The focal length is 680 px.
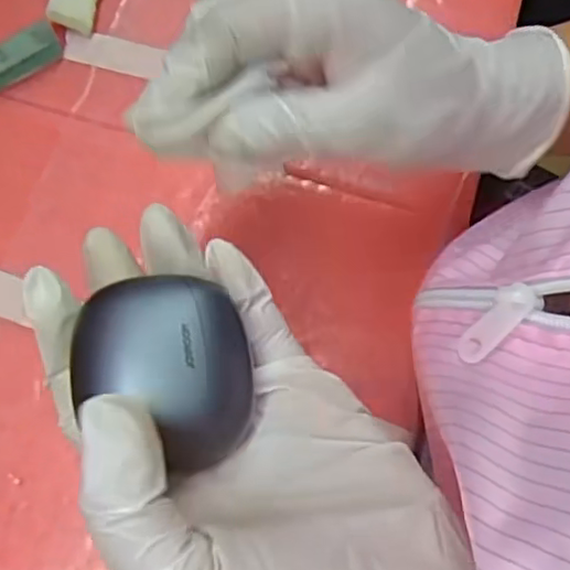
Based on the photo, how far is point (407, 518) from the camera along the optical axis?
178 millimetres

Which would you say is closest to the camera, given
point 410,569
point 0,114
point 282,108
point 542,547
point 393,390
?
point 542,547

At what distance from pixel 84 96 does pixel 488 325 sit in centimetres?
24.0

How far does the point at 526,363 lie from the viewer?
193 millimetres

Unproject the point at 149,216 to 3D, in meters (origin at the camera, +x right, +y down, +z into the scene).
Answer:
(-0.043, -0.021, 0.215)

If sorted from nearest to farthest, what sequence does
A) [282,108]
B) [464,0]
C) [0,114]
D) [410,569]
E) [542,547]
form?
[542,547]
[410,569]
[282,108]
[0,114]
[464,0]

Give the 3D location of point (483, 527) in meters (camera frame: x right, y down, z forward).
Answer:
(0.047, 0.057, 0.158)

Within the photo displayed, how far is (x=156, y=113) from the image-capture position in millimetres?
212

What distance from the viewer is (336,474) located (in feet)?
0.63

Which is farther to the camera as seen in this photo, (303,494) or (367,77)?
(367,77)

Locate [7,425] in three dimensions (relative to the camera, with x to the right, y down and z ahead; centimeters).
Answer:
(-11.7, 5.9, 28.9)

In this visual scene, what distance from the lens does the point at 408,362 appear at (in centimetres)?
31.2

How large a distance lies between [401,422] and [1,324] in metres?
0.18

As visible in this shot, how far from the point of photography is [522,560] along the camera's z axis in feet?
0.49

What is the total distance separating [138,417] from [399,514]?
0.239 feet

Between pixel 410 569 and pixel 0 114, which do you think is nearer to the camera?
pixel 410 569

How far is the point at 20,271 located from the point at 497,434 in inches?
8.96

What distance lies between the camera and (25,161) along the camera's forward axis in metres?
0.33

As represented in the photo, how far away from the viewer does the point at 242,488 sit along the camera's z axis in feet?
0.62

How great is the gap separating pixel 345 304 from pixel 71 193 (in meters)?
0.14

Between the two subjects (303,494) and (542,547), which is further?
(303,494)

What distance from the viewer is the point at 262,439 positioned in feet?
0.66
